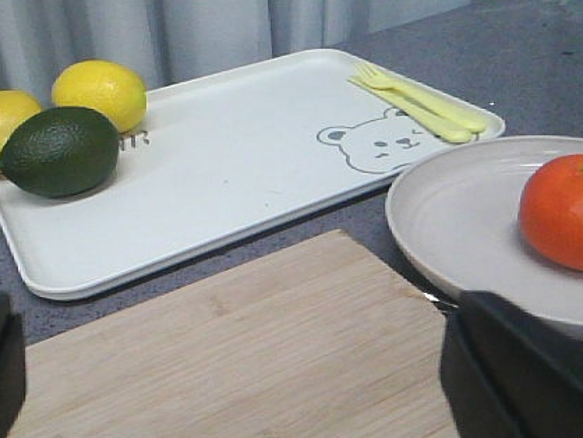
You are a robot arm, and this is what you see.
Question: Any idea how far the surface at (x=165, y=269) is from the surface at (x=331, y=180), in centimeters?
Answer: about 14.6 cm

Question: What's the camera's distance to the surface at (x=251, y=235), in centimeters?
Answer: about 44.2 cm

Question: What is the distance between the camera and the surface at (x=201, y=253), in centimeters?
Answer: about 42.8 cm

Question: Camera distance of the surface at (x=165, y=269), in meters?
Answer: about 0.425 m

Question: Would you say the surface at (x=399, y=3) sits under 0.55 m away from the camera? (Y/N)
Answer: N

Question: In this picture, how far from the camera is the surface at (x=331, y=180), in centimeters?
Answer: about 50.3 cm

